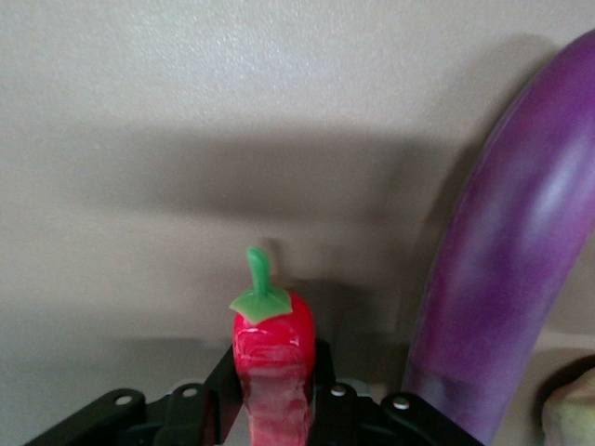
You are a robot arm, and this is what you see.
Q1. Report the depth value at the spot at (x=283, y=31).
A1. 114 millimetres

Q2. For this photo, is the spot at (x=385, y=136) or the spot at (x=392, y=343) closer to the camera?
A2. the spot at (x=385, y=136)

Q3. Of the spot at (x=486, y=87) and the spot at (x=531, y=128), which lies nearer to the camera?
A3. the spot at (x=531, y=128)

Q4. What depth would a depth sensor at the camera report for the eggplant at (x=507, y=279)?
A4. 110 millimetres

